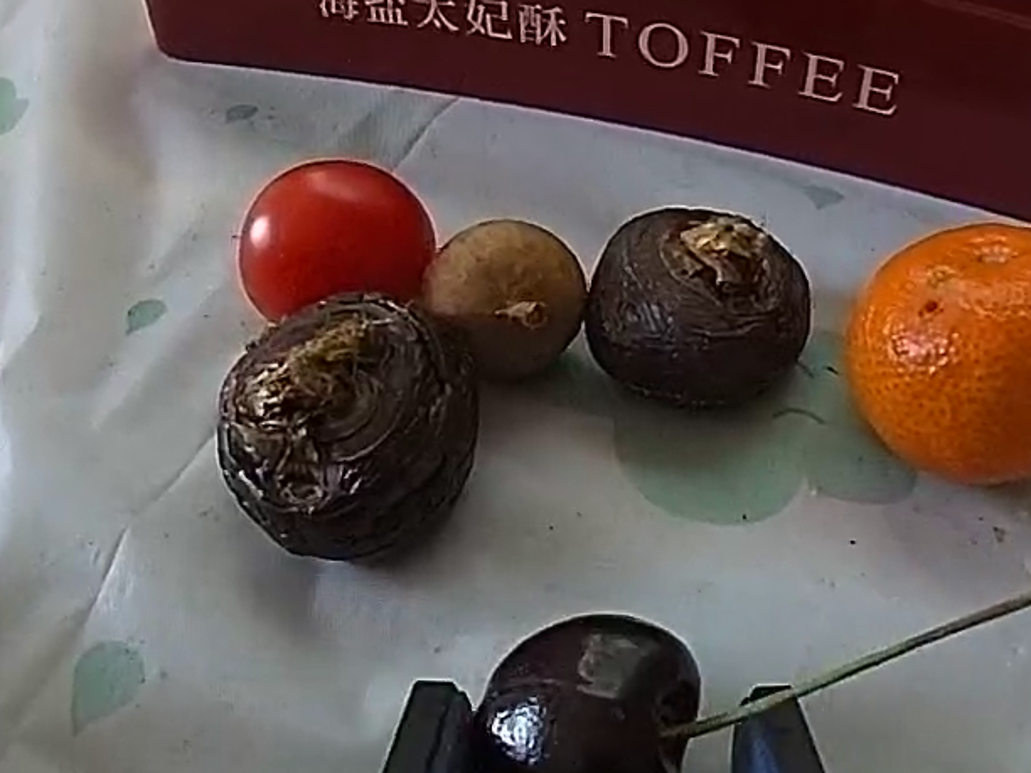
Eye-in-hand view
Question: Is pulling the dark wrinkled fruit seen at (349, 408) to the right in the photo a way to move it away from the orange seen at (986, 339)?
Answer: no

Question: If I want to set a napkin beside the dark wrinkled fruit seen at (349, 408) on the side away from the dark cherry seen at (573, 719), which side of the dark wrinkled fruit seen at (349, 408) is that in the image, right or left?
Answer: left

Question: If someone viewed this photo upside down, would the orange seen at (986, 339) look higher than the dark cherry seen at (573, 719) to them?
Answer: no

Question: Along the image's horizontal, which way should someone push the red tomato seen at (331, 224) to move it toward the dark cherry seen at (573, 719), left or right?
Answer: right

